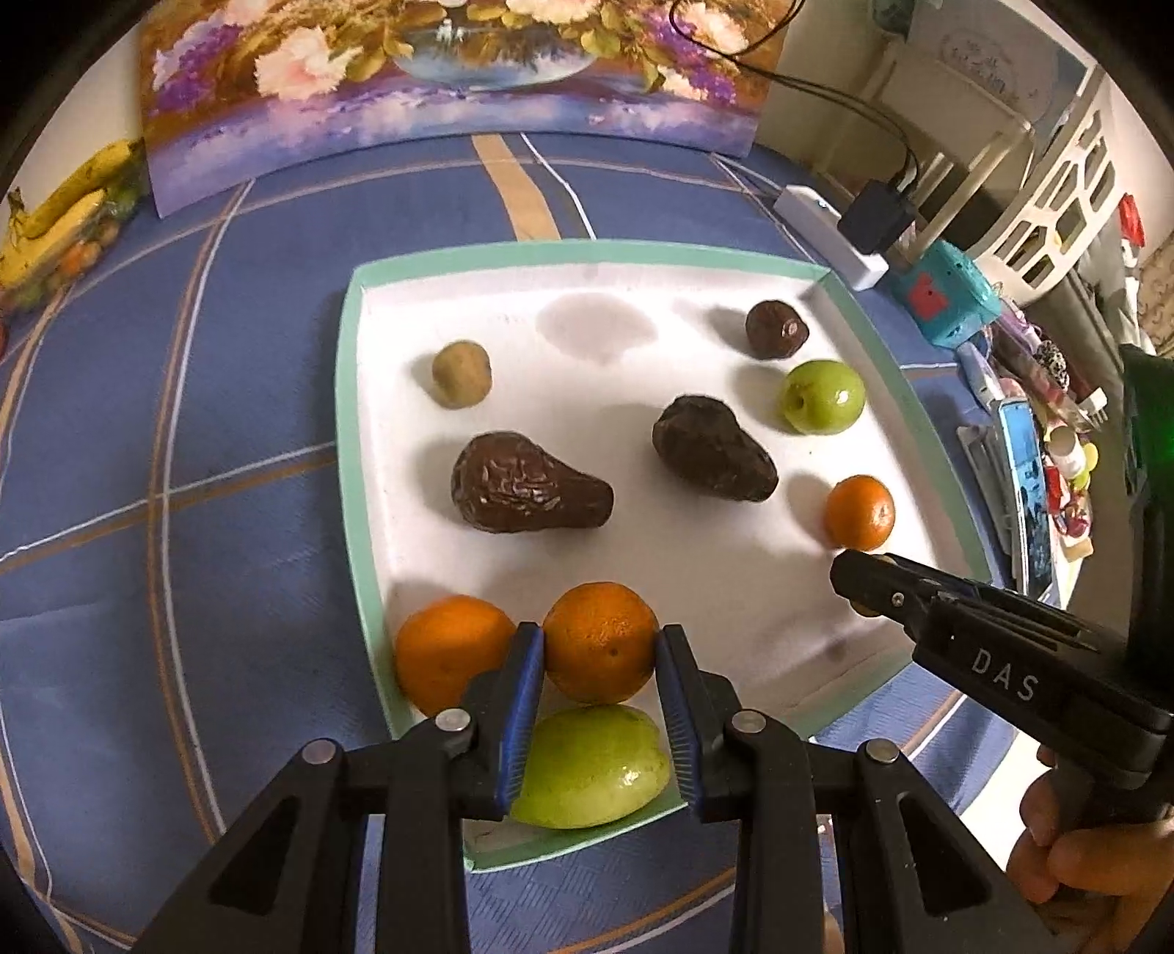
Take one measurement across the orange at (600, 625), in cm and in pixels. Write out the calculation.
True size: about 3.4 cm
Edges: (600, 582), (600, 703)
Size in the image = 703 - 582 = 121 px
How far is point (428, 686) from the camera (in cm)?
11.0
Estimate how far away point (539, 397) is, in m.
0.183
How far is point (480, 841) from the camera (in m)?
0.113
